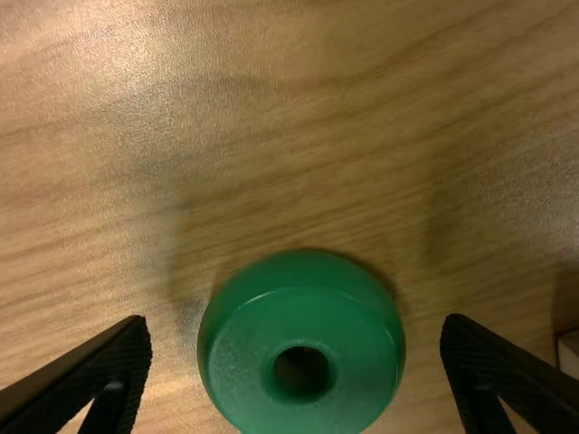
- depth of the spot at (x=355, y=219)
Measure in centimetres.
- approx. 10.1 centimetres
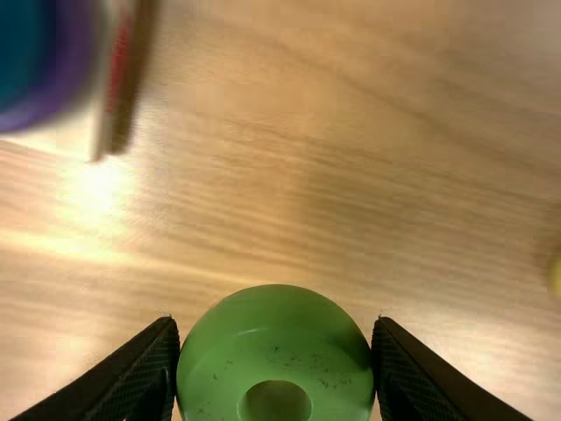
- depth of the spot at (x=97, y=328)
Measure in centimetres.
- approx. 18.7 centimetres
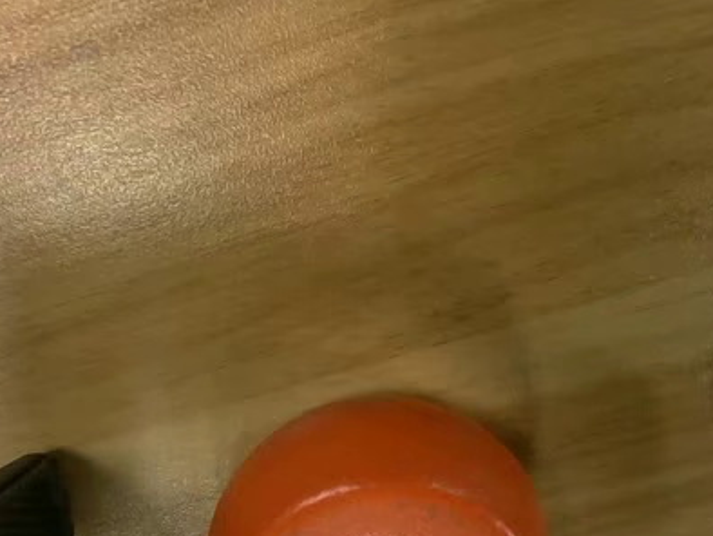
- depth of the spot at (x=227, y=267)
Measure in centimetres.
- approx. 9.1 centimetres
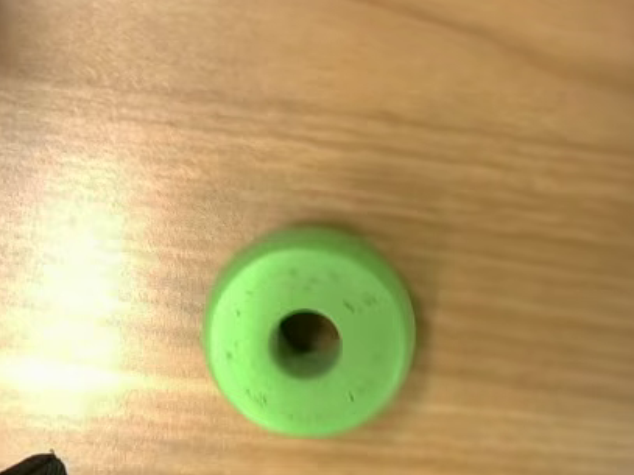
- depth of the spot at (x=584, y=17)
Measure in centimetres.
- approx. 15.0 centimetres
